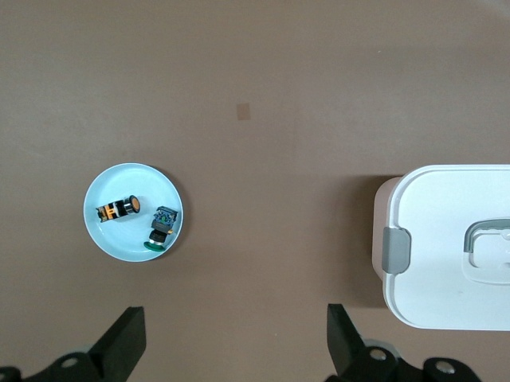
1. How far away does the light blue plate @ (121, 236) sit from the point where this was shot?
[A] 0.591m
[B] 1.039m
[A] 0.591m
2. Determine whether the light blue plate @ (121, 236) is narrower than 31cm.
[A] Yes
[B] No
[A] Yes
